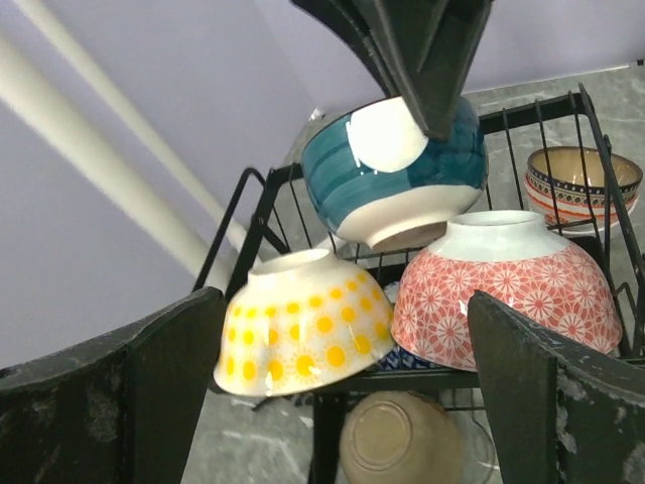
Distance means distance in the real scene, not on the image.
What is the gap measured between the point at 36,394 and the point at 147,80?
27.61 inches

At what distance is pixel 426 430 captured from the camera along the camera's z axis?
36.5 cm

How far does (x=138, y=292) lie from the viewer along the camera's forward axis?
0.665 m

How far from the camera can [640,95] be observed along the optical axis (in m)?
0.574

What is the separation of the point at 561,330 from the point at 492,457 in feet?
0.930

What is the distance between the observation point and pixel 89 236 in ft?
2.006

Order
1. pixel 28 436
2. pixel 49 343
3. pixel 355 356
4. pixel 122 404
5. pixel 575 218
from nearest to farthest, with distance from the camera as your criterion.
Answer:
pixel 28 436 < pixel 122 404 < pixel 355 356 < pixel 575 218 < pixel 49 343

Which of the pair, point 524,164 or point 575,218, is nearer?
point 575,218

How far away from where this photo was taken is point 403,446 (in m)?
0.357

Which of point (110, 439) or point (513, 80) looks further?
point (513, 80)

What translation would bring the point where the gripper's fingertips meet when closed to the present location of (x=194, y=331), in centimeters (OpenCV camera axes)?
(-4.4, 0.7, -2.2)

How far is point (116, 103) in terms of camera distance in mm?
620

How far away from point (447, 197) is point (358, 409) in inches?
9.93

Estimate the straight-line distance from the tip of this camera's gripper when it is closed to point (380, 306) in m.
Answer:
0.104

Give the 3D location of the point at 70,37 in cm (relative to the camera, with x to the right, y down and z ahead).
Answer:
(-31.5, -25.7, 57.4)

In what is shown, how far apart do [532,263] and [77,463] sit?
17.3 cm

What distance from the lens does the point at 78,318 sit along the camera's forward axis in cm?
59.6

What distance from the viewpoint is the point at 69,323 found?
587 mm

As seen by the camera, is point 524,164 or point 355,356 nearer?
point 355,356

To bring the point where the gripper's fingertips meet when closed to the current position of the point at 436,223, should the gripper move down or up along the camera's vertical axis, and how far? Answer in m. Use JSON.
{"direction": "up", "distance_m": 0.029}

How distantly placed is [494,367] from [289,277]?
0.470 feet

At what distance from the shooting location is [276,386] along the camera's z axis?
0.224 m

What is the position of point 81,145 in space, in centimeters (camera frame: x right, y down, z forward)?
(-14.5, -5.8, 27.6)

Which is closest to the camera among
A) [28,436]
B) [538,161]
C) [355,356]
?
[28,436]

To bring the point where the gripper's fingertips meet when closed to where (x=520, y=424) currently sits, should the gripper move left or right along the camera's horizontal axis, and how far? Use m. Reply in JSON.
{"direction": "right", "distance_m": 0.038}

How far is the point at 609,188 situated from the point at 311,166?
0.580 feet

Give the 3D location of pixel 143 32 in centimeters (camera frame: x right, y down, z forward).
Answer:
(-26.5, -31.2, 67.3)
